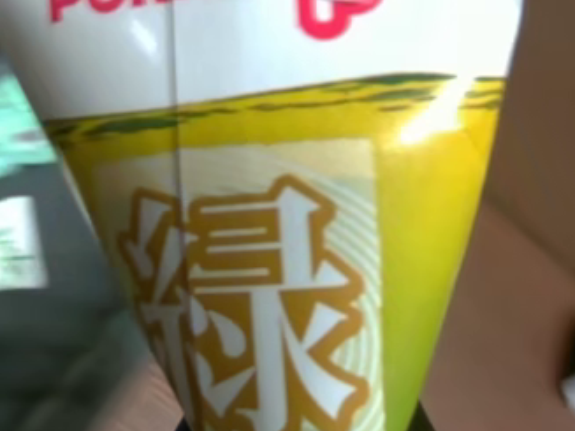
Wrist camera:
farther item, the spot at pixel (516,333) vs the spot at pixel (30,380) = the spot at pixel (516,333)
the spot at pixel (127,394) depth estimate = 18 inches
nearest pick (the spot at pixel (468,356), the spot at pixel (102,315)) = the spot at pixel (102,315)
